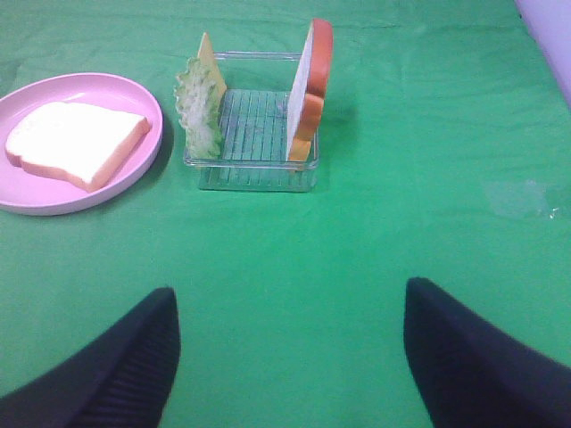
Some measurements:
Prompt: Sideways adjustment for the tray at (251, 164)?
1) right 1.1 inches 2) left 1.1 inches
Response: 2

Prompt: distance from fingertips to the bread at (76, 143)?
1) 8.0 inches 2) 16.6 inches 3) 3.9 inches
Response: 2

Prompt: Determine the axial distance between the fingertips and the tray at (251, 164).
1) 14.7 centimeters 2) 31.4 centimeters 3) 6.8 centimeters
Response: 2

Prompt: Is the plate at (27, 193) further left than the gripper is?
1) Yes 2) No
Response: 1

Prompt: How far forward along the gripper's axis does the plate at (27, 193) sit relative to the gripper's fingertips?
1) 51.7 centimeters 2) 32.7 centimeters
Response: 2

